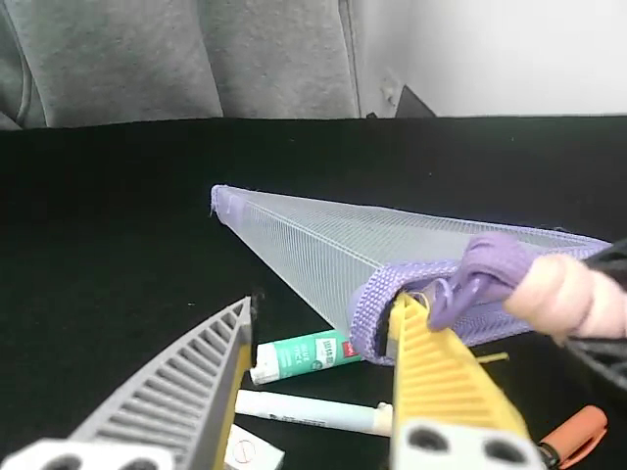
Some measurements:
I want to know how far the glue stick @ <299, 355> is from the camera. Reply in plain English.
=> The camera is 24.9 centimeters from the glue stick @ <299, 355>.
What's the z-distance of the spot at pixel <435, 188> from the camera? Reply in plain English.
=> 40.2 centimeters, roughly.
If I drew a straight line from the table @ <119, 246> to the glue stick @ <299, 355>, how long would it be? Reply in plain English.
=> Best guess: 16.0 centimeters.
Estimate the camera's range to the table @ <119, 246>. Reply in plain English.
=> Approximately 32.1 centimeters.
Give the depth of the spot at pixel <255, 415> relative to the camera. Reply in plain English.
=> About 23.1 centimeters from the camera.
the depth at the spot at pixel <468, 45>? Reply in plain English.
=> Looks like 101.2 centimeters.
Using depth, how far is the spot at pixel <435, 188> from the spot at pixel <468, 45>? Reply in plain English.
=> About 76.3 centimeters.
